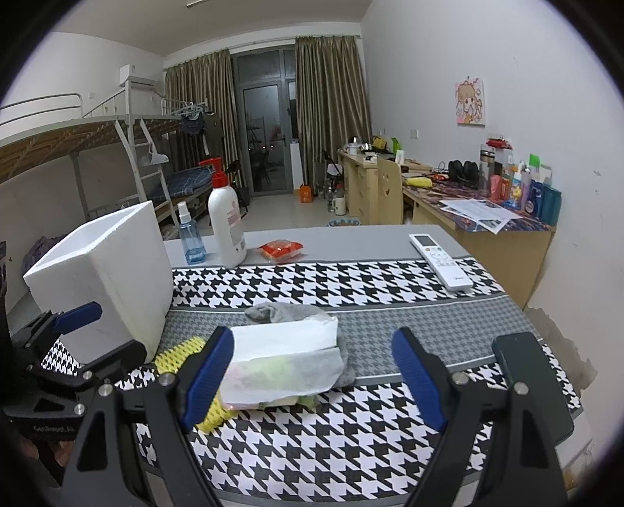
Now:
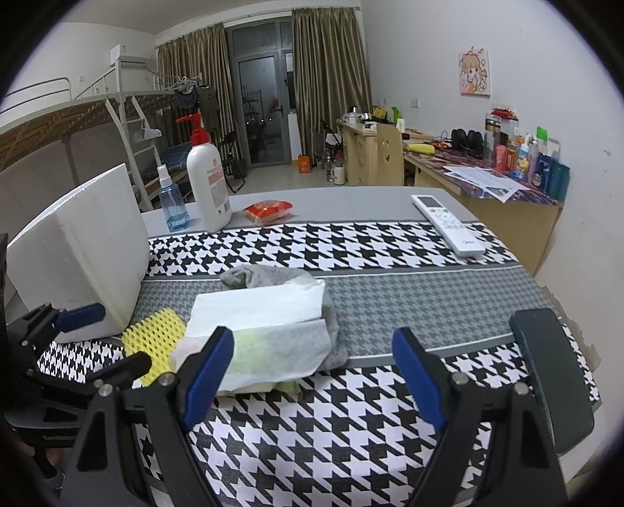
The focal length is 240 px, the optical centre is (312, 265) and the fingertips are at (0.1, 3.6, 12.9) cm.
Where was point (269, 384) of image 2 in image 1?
[295, 398]
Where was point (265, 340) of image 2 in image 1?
[292, 363]
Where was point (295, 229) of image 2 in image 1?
[306, 268]
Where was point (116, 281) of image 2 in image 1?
[144, 314]
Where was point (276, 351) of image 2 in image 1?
[301, 372]
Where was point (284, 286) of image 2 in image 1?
[304, 322]
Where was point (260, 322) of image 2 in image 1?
[286, 351]
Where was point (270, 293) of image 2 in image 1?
[293, 327]
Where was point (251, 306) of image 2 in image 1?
[278, 338]
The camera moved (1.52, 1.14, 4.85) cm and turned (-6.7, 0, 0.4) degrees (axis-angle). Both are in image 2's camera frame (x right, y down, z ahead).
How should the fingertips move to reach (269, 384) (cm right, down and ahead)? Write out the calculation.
Match in image 1: (295, 398)
Lens distortion: too large to triangulate
Depth ~ 14.8 cm
Right of the camera ~ -3.0 cm
Down from the camera ~ 8.1 cm
Offset = (right, down, depth) - fingertips = (-3.0, 8.1, 14.8) - (0.1, 3.6, 12.9) = (-3.1, 4.5, 1.9) cm
If I closed now, would that point be between the fingertips? no
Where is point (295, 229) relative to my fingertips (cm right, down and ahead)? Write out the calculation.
Match in image 1: (306, 268)
Lens distortion: small
With the camera's turn undone = (306, 268) rotated by (6.7, 0, -0.4) degrees = (306, 240)
Shift in x = 306 - 295 = 11 px
Pixels from centre = 306 - 312 = -6 px
Depth = (focal length * move right - pixels from centre * move ahead) / shift = (240 * 1.52 - (-6) * 4.85) / 11 = (364.8 - (-29.1)) / 11 = 393.9 / 11 = 35.8 cm
Right of the camera = (x - centre x) * depth / focal length = (295 - 312) * 35.8 / 240 = -2.5 cm
Down from the camera = (y - centre y) * depth / focal length = (229 - 265) * 35.8 / 240 = -5.4 cm
Offset = (right, down, depth) - fingertips = (-2.5, -5.4, 35.8) - (0.1, 3.6, 12.9) = (-2.6, -9.0, 22.9) cm
If I closed now, would that point be between the fingertips? no
